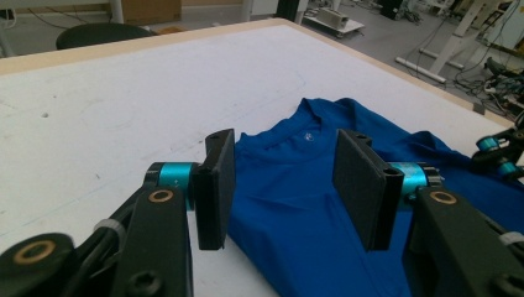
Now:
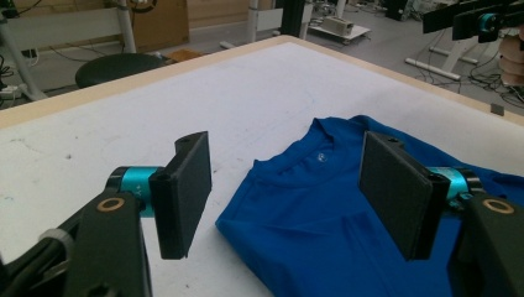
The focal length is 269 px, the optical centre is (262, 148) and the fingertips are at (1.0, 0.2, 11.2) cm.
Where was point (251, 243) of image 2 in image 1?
[233, 210]
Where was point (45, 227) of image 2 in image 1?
[16, 183]
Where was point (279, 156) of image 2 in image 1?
[267, 132]
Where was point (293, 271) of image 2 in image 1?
[273, 239]
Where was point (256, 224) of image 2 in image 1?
[240, 194]
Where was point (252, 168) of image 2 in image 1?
[239, 141]
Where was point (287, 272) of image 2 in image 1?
[267, 241]
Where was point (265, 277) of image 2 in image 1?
[244, 243]
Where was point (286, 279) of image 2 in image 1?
[265, 246]
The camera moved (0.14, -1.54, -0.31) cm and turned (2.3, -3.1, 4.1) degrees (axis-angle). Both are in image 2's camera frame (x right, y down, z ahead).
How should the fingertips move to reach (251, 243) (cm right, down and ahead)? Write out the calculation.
Match in image 1: (233, 210)
Lens distortion: small
Corrected for the turn = (233, 210) rotated by (-2.3, 3.1, -4.1) degrees = (252, 223)
Shift in y = 223 - 243 = -20 px
Pixels from centre = 223 - 148 = 75 px
Depth = (focal length * move down - pixels from centre * move ahead) / shift = (269 * (-1.54) - 75 * (-0.31)) / (-20) = (-414.26 - (-23.25)) / (-20) = -391.01 / (-20) = 19.6 cm
Right of the camera = (x - centre x) * depth / focal length = (251 - 262) * 19.6 / 269 = -0.8 cm
Down from the camera = (y - centre y) * depth / focal length = (243 - 148) * 19.6 / 269 = 6.9 cm
From the fingertips = (right, down, depth) - fingertips = (-0.8, 6.9, 19.6) - (1.0, 0.2, 11.2) = (-1.8, 6.7, 8.4) cm
Would the fingertips close on that exact spot? no
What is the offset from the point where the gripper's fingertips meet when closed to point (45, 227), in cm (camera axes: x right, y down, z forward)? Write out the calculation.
Match in image 1: (16, 183)
Lens distortion: small
Corrected for the turn = (16, 183) rotated by (-2.3, 3.1, -4.1) degrees = (43, 209)
Shift in y = 209 - 227 = -18 px
Pixels from centre = 209 - 148 = 61 px
Depth = (focal length * move down - pixels from centre * move ahead) / shift = (269 * (-1.54) - 61 * (-0.31)) / (-18) = (-414.26 - (-18.91)) / (-18) = -395.35 / (-18) = 22.0 cm
Right of the camera: about -18.0 cm
Down from the camera: about 6.5 cm
From the fingertips = (right, down, depth) - fingertips = (-18.0, 6.5, 22.0) - (1.0, 0.2, 11.2) = (-19.0, 6.3, 10.8) cm
Would the fingertips close on that exact spot? no
